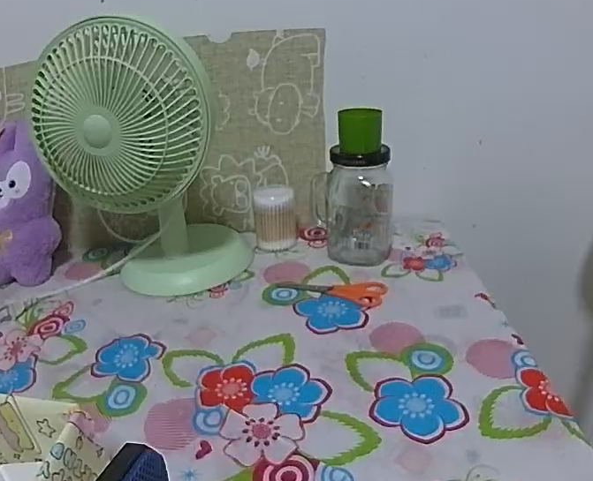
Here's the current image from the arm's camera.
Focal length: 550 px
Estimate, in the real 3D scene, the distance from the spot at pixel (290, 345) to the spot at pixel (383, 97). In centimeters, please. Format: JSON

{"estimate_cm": 38.2}

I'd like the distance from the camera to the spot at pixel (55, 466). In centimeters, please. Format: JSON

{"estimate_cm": 26.6}

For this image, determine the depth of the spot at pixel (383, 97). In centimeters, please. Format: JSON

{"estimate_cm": 72.3}

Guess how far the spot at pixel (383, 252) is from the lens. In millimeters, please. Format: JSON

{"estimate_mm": 661}

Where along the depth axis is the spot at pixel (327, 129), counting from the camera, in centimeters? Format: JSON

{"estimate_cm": 74.1}

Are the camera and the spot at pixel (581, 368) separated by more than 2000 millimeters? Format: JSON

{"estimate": false}

